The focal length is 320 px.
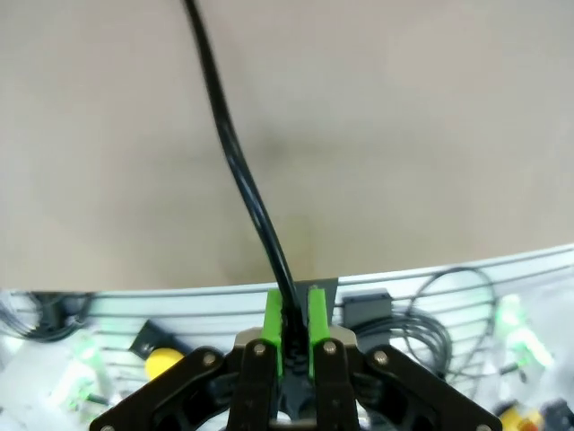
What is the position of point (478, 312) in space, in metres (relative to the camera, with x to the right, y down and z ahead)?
(0.270, 0.125, 0.393)

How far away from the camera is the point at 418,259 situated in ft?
0.699

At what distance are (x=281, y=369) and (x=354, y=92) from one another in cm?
15.7

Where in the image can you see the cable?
(239, 171)

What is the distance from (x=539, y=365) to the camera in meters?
0.388

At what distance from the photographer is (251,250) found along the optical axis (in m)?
0.211

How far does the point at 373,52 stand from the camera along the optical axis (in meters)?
0.177

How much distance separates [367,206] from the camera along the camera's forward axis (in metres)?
0.203

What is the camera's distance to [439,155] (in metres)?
0.194

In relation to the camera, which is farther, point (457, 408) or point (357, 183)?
point (357, 183)

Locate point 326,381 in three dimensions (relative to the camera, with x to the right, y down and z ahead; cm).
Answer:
(1.1, 4.5, 8.5)

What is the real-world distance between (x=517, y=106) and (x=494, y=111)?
0.076 feet

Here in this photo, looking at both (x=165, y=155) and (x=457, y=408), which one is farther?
(x=165, y=155)

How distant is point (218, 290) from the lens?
15.32 inches

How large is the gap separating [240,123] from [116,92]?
0.290ft

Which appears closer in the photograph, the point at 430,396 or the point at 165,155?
the point at 430,396

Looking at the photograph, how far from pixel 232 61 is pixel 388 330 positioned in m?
0.345

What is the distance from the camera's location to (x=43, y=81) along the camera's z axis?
17.6 centimetres
